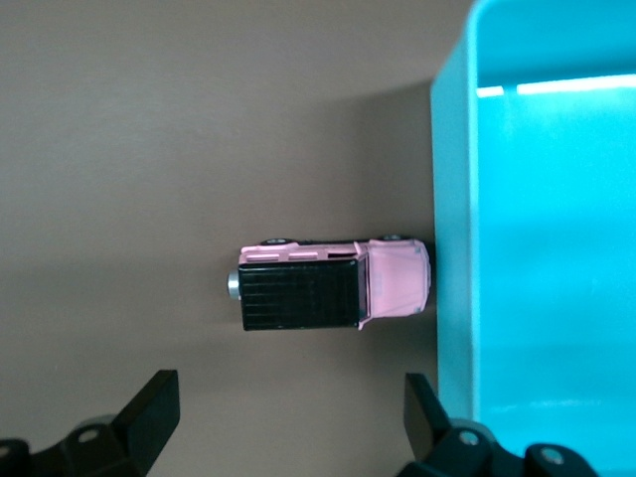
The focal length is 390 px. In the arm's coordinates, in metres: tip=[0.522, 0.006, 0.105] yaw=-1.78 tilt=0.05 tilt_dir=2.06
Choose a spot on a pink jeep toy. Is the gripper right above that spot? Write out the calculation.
Pink jeep toy: pixel (290, 283)
Where the gripper would land: (304, 330)
Offset right in the picture ≈ -0.007 m
Offset up in the picture ≈ 0.028 m
Picture right, in the arm's axes = (cos(yaw), sin(yaw)) = (cos(-1.78), sin(-1.78)) = (-0.208, -0.978)
Picture up, in the arm's axes = (-sin(yaw), cos(yaw)) = (0.978, -0.208)
Move = offset right · picture right + offset up · picture up = -0.007 · (-0.208, -0.978) + 0.028 · (0.978, -0.208) = (0.029, 0.001) m
Target = tip + move = (0.522, 0.006) + (0.029, 0.001) = (0.551, 0.007) m
Distance to move = √(0.029² + 0.001²) = 0.029 m
Lined up (within 0.02 m)? 0.029 ≥ 0.02, so no
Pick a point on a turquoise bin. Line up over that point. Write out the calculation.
Turquoise bin: pixel (533, 101)
Where the gripper would land: (304, 330)
Offset right in the picture ≈ 0.132 m
Offset up in the picture ≈ 0.128 m
Picture right, in the arm's axes = (cos(yaw), sin(yaw)) = (cos(-1.78), sin(-1.78)) = (-0.208, -0.978)
Picture up, in the arm's axes = (-sin(yaw), cos(yaw)) = (0.978, -0.208)
Move = offset right · picture right + offset up · picture up = 0.132 · (-0.208, -0.978) + 0.128 · (0.978, -0.208) = (0.098, -0.156) m
Target = tip + move = (0.522, 0.006) + (0.098, -0.156) = (0.620, -0.150) m
Distance to move = √(0.098² + (-0.156)²) = 0.184 m
Lined up to begin with (within 0.02 m)? 0.184 ≥ 0.02, so no
